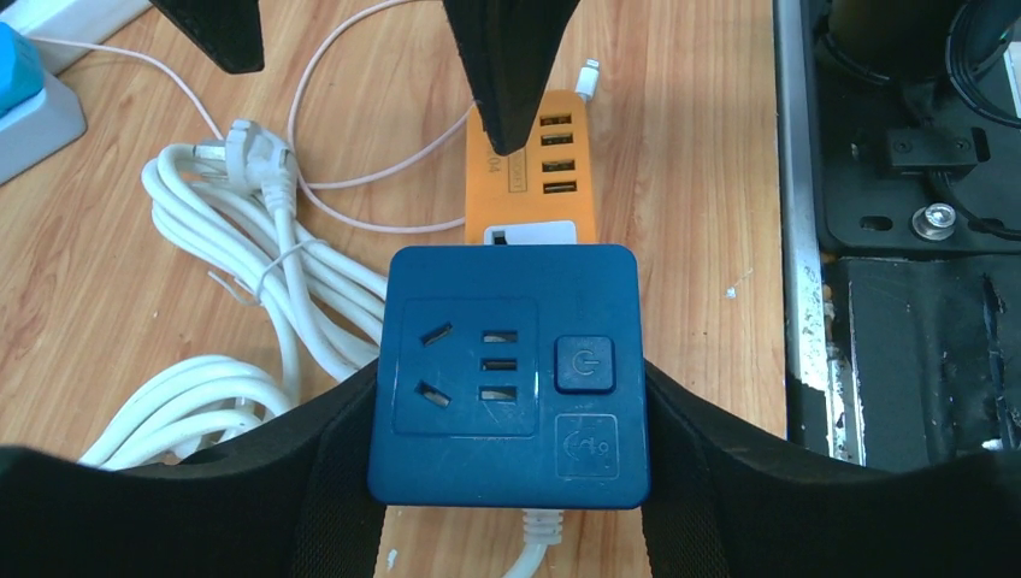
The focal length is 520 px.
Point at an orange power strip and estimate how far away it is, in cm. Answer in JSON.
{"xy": [530, 199], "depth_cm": 19.6}
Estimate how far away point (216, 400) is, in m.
0.183
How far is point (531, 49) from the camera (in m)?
0.099
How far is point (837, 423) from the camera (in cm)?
18.1
